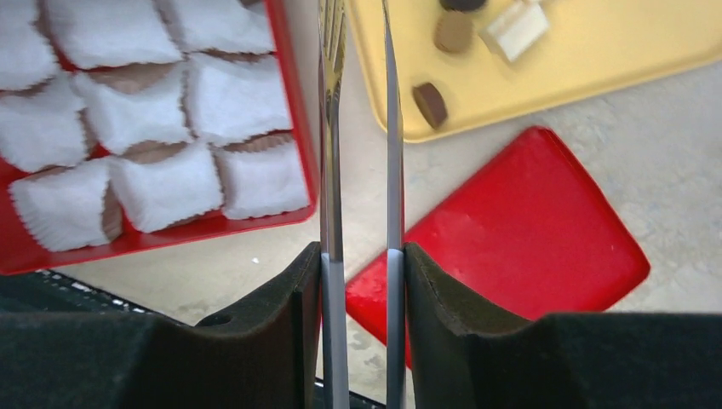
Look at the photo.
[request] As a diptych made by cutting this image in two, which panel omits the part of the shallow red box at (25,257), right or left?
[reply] right
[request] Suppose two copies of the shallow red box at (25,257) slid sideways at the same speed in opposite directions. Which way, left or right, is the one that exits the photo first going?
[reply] left
